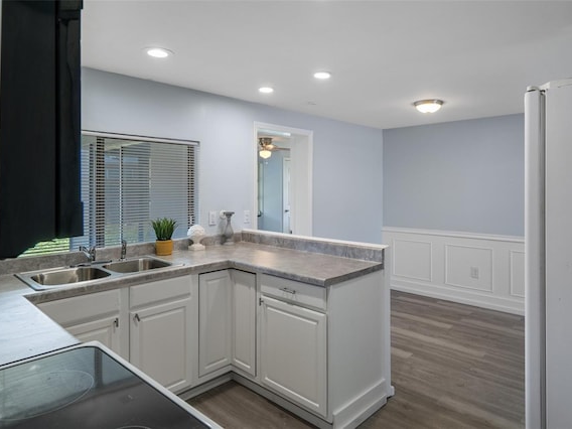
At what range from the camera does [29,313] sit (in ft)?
4.72

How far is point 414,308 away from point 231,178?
101 inches

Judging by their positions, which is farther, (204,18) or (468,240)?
(468,240)

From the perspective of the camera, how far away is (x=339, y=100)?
352 cm

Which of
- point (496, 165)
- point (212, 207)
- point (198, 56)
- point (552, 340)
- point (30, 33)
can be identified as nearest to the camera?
point (30, 33)

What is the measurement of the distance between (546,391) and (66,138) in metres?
1.78

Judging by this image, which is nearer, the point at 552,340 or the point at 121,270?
the point at 552,340

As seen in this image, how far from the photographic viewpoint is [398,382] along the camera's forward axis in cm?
266

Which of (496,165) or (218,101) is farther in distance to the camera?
(496,165)

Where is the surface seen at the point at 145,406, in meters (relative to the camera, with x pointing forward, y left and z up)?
(0.79, 0.29, -0.39)

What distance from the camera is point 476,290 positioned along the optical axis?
14.5 ft

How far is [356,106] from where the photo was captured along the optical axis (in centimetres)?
376

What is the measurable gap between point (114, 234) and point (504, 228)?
13.2 ft

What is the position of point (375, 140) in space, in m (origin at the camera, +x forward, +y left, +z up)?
(5.16, -1.23, 1.02)

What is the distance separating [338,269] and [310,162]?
2.19m

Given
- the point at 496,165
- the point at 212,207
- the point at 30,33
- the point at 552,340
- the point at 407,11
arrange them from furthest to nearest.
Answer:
1. the point at 496,165
2. the point at 212,207
3. the point at 407,11
4. the point at 552,340
5. the point at 30,33

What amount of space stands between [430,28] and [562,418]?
1865mm

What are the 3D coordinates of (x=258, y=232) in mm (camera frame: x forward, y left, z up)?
(3400, 246, -158)

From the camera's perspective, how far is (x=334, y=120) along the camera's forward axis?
178 inches

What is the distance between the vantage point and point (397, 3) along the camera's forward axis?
1.71 m

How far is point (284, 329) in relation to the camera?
89.5 inches

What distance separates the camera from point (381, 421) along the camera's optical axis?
88.0 inches

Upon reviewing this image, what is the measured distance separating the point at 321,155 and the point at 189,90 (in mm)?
1744
